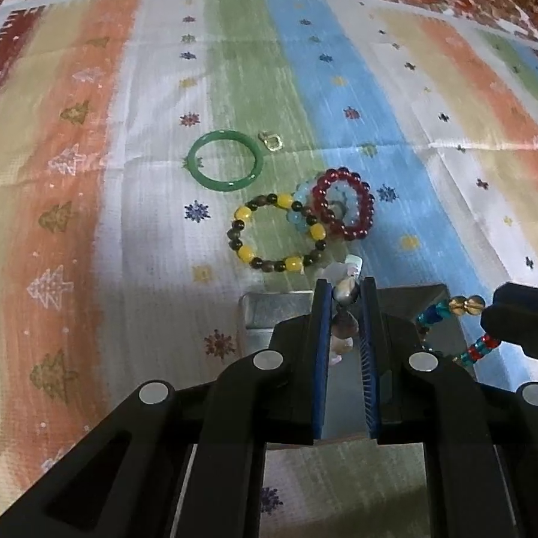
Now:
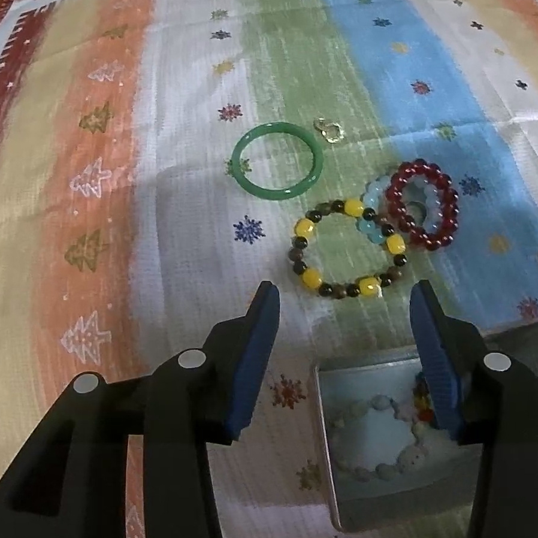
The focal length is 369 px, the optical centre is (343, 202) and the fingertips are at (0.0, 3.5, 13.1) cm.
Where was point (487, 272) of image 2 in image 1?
[398, 263]
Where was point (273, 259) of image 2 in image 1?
[215, 236]
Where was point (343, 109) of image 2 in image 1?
[284, 126]
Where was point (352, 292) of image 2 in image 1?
[279, 267]
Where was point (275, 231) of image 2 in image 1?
[218, 214]
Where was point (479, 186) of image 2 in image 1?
[395, 195]
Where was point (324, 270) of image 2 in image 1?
[257, 249]
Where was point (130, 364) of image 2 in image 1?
[86, 310]
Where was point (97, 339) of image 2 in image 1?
[61, 288]
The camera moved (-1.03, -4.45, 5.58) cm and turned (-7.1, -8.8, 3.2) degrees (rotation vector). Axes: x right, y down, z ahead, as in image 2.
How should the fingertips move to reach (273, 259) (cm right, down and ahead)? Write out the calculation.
Same point in image 1: (215, 236)
Lens distortion: small
Without the rotation = (215, 236) rotated by (7.1, 8.8, -3.2) degrees = (277, 195)
Parallax in y = 195 - 259 = -64 px
Pixels from centre = 195 - 202 = -7 px
Depth = (focal length · move down - pixels from centre · move ahead) / parallax = (369 · (-4.45) - (-7) · 5.58) / (-64) = (-1642.05 - (-39.06)) / (-64) = -1602.99 / (-64) = 25.0 cm
Right of the camera ≈ -4.9 cm
Down from the camera ≈ 4.0 cm
Offset = (right, down, depth) - fingertips = (-4.9, 4.0, 25.0) - (0.0, 3.5, 13.1) = (-4.9, 0.5, 11.9) cm
Between the fingers? no
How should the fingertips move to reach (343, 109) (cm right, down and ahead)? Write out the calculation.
Same point in image 1: (284, 126)
Lens distortion: small
Without the rotation = (284, 126) rotated by (7.1, 8.8, -3.2) degrees = (335, 80)
Parallax in y = 80 - 109 = -29 px
Pixels from centre = 80 - 202 = -122 px
Depth = (focal length · move down - pixels from centre · move ahead) / parallax = (369 · (-4.45) - (-122) · 5.58) / (-29) = (-1642.05 - (-680.76)) / (-29) = -961.29 / (-29) = 33.1 cm
Right of the camera ≈ 0.0 cm
Down from the camera ≈ -8.5 cm
Offset = (right, down, depth) - fingertips = (0.0, -8.5, 33.1) - (0.0, 3.5, 13.1) = (0.0, -12.0, 20.0) cm
Between the fingers? no
